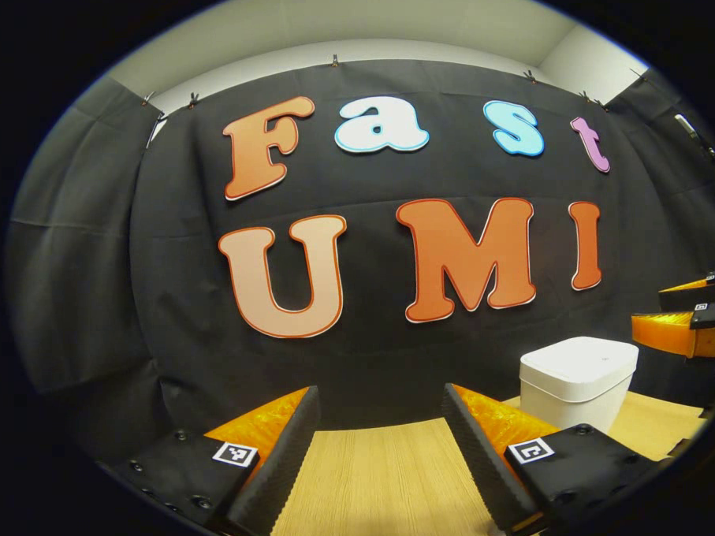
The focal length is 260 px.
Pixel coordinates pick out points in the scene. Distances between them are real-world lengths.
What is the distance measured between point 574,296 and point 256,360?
2.735 ft

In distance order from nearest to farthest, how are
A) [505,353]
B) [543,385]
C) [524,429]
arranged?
[524,429], [543,385], [505,353]

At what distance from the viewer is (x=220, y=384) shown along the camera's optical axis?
505 millimetres

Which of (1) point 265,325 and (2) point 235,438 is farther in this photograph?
(1) point 265,325

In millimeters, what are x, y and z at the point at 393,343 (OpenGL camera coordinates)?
(76, -183, -513)

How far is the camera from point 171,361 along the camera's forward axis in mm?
468

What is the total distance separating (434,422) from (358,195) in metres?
0.66

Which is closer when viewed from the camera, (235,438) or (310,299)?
(235,438)

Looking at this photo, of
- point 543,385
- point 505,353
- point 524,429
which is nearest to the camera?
point 524,429

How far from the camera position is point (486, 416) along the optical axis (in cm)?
8.8

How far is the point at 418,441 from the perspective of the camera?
446mm

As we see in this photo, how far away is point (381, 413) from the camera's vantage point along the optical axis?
1.680 ft

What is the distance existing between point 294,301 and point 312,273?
0.08 m

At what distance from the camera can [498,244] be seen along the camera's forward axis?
1.668 ft

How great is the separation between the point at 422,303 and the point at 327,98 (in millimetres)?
677

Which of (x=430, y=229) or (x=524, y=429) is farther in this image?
(x=430, y=229)

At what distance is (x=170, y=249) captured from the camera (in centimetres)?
51.7

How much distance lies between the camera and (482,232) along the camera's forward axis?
0.51 metres

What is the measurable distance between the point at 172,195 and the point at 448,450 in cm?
99.7

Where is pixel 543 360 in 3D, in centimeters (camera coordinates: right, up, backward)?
(32.5, -18.2, -32.6)

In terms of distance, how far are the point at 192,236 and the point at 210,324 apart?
252 millimetres

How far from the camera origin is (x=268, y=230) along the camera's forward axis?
53.7 cm

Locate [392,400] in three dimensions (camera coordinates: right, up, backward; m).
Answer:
(0.077, -0.349, -0.510)
